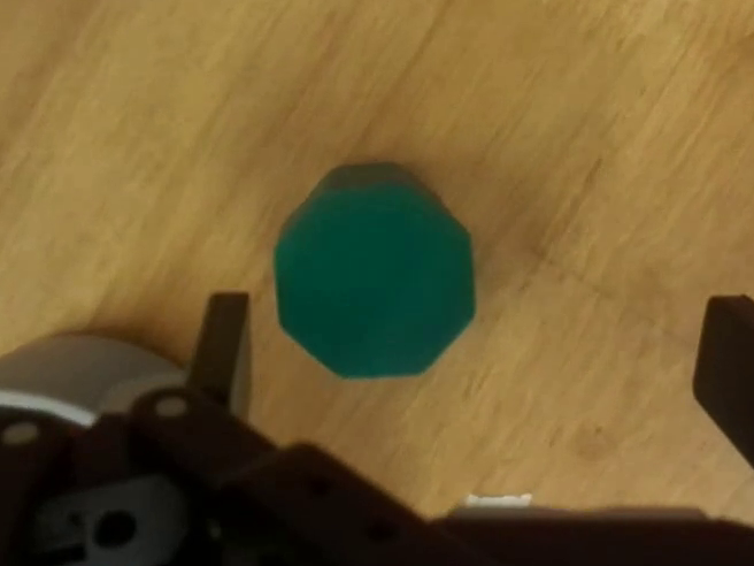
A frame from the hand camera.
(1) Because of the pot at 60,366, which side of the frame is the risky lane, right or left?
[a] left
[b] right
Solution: a
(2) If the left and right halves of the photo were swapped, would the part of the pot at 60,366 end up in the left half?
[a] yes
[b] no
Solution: b
